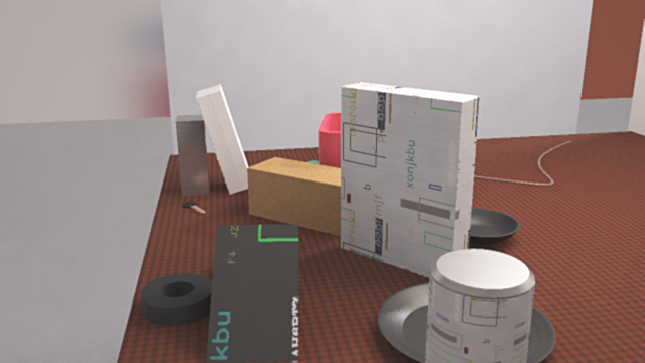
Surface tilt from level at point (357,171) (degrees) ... 90
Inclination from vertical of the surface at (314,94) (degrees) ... 0
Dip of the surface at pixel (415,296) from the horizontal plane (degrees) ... 25
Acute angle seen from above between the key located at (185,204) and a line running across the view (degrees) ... 44
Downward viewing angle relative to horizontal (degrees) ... 18
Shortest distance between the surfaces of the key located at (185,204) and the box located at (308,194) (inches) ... 2.4
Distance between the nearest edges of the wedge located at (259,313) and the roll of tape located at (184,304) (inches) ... 0.3
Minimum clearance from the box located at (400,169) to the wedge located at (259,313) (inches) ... 5.1
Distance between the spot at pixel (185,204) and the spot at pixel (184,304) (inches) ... 12.6
